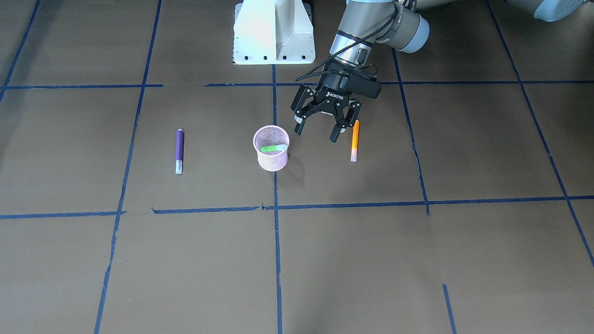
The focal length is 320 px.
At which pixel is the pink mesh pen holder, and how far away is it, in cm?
(270, 141), 89.6 cm
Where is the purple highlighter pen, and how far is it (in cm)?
(180, 133), 90.2 cm
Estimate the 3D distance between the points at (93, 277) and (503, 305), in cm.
96.7
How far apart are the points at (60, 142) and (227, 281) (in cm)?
60.9
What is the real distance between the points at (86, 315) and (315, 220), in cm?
55.9
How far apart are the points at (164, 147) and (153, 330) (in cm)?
45.6
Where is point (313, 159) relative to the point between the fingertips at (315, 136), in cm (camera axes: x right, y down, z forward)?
0.4, 4.5, 17.7
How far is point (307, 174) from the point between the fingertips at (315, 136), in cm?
18.6
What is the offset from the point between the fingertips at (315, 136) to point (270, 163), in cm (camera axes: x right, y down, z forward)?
-11.1, 5.9, 13.7
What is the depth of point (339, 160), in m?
0.90
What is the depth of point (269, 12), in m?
0.93
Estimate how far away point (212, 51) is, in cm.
103.2
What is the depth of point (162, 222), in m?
0.81
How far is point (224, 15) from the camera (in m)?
1.11
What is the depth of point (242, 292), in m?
0.75
